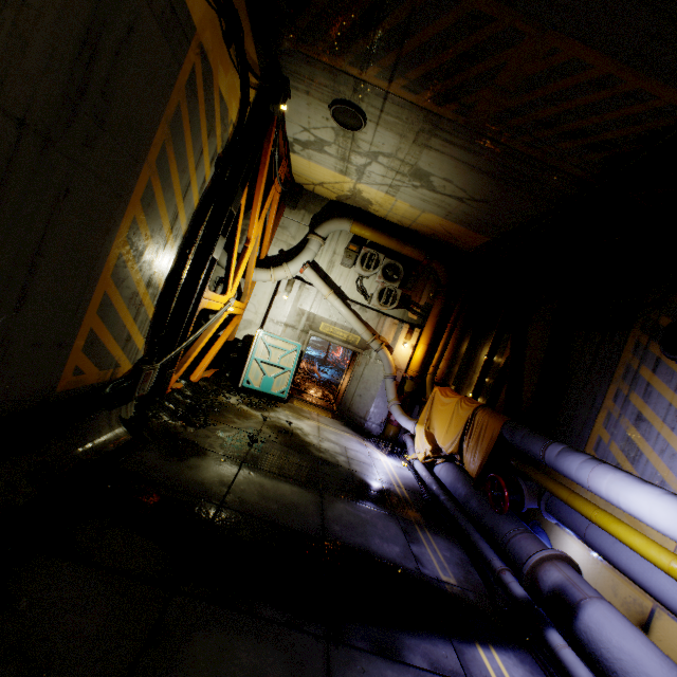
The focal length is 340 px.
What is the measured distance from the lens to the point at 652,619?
459 cm

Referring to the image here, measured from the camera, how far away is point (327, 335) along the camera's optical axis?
12.3 metres

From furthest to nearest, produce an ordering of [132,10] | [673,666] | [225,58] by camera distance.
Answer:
[225,58] → [673,666] → [132,10]

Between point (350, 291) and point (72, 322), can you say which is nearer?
point (72, 322)

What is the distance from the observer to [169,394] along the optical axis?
7.54 metres

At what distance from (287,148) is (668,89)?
7.50m

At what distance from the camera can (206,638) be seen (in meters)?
2.79

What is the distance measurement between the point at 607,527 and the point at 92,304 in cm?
708

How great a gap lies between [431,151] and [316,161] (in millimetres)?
3652

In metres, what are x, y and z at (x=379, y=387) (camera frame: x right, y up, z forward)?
(1.43, -1.73, 11.88)

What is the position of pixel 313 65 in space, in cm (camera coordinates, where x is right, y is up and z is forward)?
(-45, 497, 615)

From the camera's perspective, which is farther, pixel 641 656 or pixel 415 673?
pixel 641 656

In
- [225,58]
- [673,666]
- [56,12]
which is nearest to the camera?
[56,12]

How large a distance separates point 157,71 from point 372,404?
10271 mm

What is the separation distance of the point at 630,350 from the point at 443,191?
17.6 feet

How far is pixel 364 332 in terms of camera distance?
1154cm

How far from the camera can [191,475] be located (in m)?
5.04

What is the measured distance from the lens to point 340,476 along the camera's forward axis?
713 centimetres

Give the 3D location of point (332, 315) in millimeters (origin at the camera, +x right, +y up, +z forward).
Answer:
(-203, 794, 11820)

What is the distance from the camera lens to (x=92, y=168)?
3168mm

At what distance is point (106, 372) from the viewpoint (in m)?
4.72

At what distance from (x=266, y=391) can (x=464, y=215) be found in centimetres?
793
